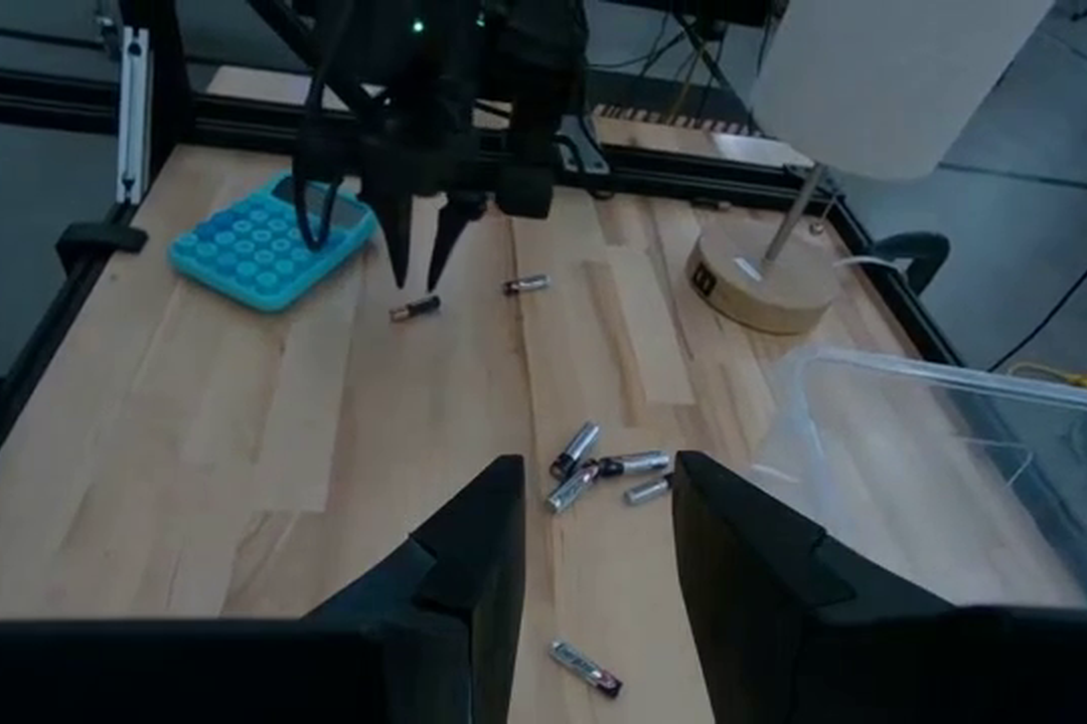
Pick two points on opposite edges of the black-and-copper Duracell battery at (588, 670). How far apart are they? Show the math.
Real size ≈ 4.2 cm
Edge pixels: (552, 646), (619, 691)
Size in pixels = √((619 - 552)² + (691 - 646)²) = 81 px
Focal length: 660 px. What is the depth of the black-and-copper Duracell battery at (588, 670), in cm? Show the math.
Distance from the camera = focal length × real size / size in pixels = 660 × 4.2 / 81 = 34.2 cm
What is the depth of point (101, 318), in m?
0.474
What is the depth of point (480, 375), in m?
0.503
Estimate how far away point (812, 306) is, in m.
0.591
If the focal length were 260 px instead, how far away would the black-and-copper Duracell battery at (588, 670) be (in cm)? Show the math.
Distance from the camera = focal length × real size / size in pixels = 260 × 4.2 / 81 = 13.5 cm
